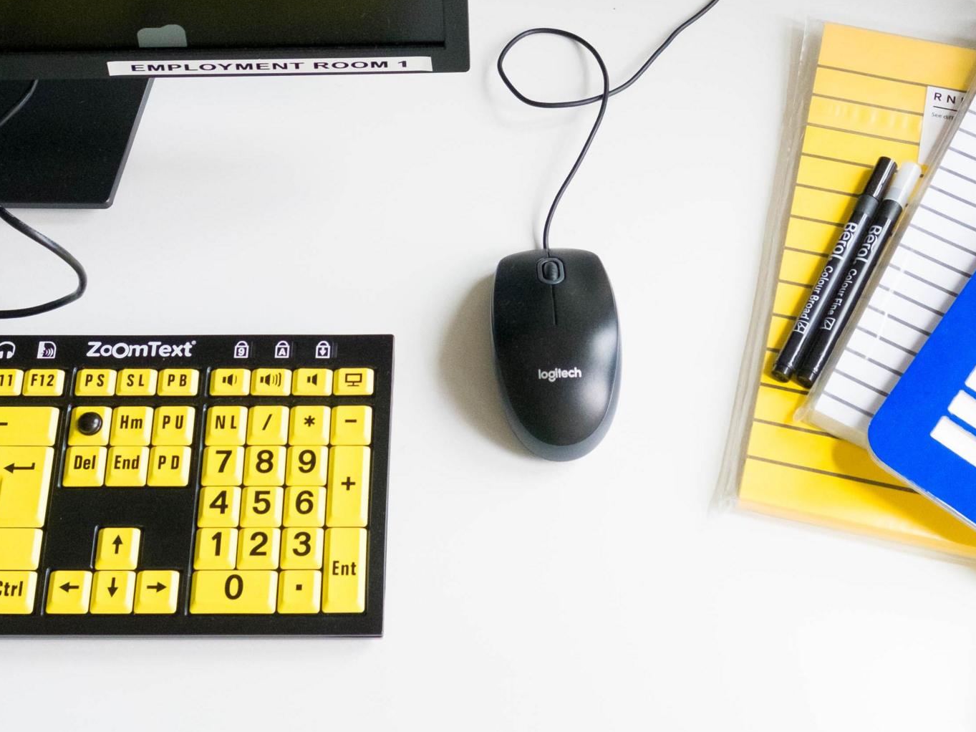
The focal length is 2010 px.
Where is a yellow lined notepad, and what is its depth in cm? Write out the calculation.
Position in the image: (825, 185)
Endpoints: (830, 526), (868, 31)
Apparent size = √((868 − 830)² + (526 − 31)²) = 496 px
Real size ≈ 23.7 cm
Depth = focal length × real size ÷ apparent size = 2010 × 23.7 ÷ 496 = 96.0 cm
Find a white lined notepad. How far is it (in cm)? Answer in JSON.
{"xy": [967, 196], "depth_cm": 94.8}
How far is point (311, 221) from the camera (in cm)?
95.3
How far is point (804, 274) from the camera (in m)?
0.928
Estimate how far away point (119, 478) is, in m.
0.843
